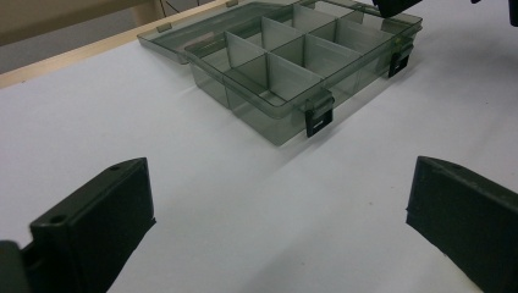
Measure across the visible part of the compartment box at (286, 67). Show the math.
True size ≈ 20.9 cm
Endpoints: (204, 90), (418, 31)
Size in pixels = √((418 - 204)² + (90 - 31)²) = 222 px
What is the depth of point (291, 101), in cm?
18.3
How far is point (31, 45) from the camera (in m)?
1.840
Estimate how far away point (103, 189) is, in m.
0.071
